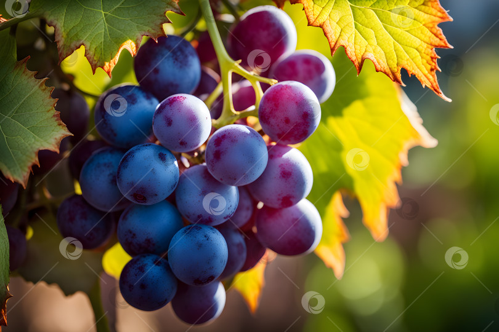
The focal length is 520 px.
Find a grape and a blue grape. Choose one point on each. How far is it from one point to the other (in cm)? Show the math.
Grape: at (262, 37), depth ≈ 15.5 cm
Blue grape: at (167, 66), depth ≈ 14.5 cm
Gap across the image ≈ 2.9 cm
Depth gap = 15.5 - 14.5 = 1.0 cm
Distance = √(gap across the image² + depth gap²) = √(2.9² + 1.0²) = 3.1 cm
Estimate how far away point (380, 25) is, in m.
0.13
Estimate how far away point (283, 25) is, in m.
0.16
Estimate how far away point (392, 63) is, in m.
0.13
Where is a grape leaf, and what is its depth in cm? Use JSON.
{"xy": [360, 154], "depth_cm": 17.8}
